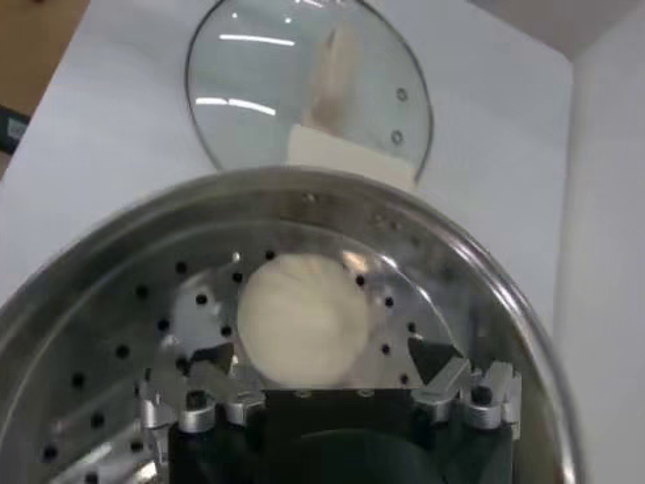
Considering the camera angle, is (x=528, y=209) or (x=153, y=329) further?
(x=528, y=209)

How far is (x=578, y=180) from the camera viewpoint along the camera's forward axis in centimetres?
57.7

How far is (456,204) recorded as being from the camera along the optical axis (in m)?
0.51

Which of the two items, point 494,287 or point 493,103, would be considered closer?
point 494,287

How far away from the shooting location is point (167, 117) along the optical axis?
0.42m

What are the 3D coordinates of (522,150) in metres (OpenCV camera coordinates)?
(0.255, -0.117, 0.567)

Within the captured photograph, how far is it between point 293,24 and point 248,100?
0.383ft

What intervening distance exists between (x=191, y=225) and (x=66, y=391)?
0.340 ft

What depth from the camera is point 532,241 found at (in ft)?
1.78

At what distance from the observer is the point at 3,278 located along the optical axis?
1.132 feet

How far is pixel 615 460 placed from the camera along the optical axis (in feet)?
1.42

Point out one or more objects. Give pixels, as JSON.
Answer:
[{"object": "glass cover", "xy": [308, 78]}, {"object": "steel steamer", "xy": [51, 329]}]

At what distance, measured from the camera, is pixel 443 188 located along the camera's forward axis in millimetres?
512

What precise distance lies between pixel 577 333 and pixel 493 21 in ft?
1.35

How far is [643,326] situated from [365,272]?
343 millimetres

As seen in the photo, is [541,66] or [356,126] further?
[541,66]

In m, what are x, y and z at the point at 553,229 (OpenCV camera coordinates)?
(0.291, -0.016, 0.560)

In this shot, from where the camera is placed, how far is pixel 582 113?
0.61 meters
